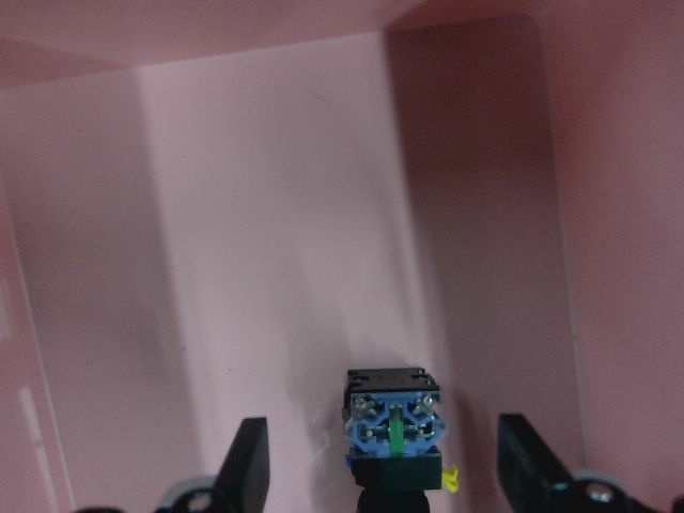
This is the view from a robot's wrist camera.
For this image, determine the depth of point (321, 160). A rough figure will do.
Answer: 20 centimetres.
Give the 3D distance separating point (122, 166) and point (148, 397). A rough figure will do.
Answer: 9 centimetres.
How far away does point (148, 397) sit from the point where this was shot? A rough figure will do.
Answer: 20 centimetres.
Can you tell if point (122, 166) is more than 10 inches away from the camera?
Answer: Nope.
